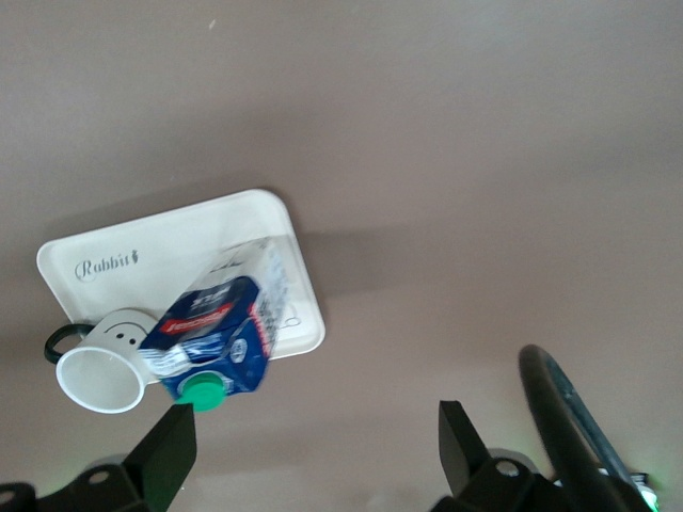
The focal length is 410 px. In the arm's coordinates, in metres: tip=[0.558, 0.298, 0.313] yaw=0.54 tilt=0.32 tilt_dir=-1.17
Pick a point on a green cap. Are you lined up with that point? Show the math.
Green cap: at (205, 389)
Where the gripper would land: (344, 190)
Error right in the picture ≈ -0.093 m
Error up in the picture ≈ -0.087 m
Picture right, in the arm's axes = (cos(yaw), sin(yaw)) = (cos(0.54), sin(0.54)) = (0.858, 0.514)
Picture up, in the arm's axes = (-sin(yaw), cos(yaw)) = (-0.514, 0.858)
Move = error right * picture right + error up * picture up = -0.093 * (0.858, 0.514) + (-0.087) * (-0.514, 0.858) = (-0.035, -0.122) m
Goal = tip + move = (0.558, 0.298) + (-0.035, -0.122) = (0.523, 0.176) m
Length of the move = sqrt((-0.035)^2 + (-0.122)^2) = 0.127 m
Lined up (within 0.02 m)? 0.127 >= 0.02, so no
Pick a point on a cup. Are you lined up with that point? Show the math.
Cup: at (105, 376)
Where the gripper would land: (344, 190)
Error right in the picture ≈ -0.289 m
Error up in the picture ≈ -0.212 m
Picture right, in the arm's axes = (cos(yaw), sin(yaw)) = (cos(0.54), sin(0.54)) = (0.858, 0.514)
Picture up, in the arm's axes = (-sin(yaw), cos(yaw)) = (-0.514, 0.858)
Move = error right * picture right + error up * picture up = -0.289 * (0.858, 0.514) + (-0.212) * (-0.514, 0.858) = (-0.139, -0.330) m
Goal = tip + move = (0.558, 0.298) + (-0.139, -0.330) = (0.419, -0.032) m
Length of the move = sqrt((-0.139)^2 + (-0.330)^2) = 0.358 m
Lined up (within 0.02 m)? 0.358 >= 0.02, so no
